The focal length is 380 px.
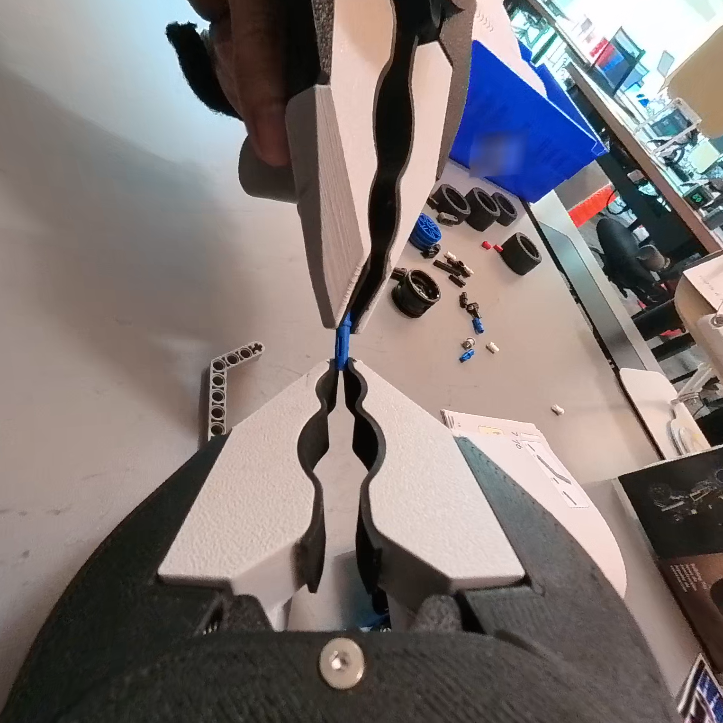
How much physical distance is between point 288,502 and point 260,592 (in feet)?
0.06

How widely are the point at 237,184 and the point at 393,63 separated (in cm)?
15.8

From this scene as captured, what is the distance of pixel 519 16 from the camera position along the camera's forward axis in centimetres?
457.9

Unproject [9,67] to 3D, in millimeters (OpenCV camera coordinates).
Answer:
(-185, -151, 204)

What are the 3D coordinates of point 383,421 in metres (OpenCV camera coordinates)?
(0.005, 0.016, 0.099)

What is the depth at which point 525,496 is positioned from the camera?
7.8 cm

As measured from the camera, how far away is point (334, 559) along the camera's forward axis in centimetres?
16.4

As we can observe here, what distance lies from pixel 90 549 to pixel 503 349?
327mm

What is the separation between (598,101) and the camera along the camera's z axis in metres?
1.79

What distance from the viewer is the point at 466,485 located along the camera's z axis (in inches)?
3.15

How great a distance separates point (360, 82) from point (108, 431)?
5.70 inches

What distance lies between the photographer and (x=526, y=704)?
0.142ft

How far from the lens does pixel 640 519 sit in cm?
32.3

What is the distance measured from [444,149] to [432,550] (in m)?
0.14

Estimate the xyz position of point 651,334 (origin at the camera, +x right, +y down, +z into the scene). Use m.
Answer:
(0.576, -0.046, 0.812)

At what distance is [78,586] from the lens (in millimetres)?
56

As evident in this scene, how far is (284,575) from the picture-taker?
0.07m

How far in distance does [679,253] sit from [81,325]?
1.99 metres

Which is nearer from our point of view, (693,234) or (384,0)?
(384,0)
